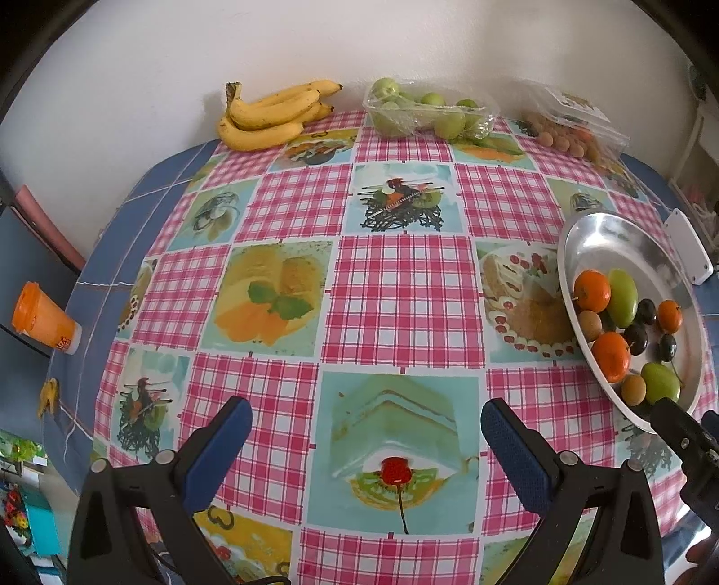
- the spot at pixel (594, 353) or the spot at pixel (169, 279) in front: the spot at pixel (594, 353)
- distance from camera to the spot at pixel (265, 356): 0.207 m
- the spot at pixel (328, 546) distance from lens: 0.136 m
- the spot at pixel (198, 360) z distance from camera: 0.212 m
- the spot at pixel (197, 226) z distance from camera: 0.298 m
- viewer distance to the spot at pixel (241, 261): 0.255 m
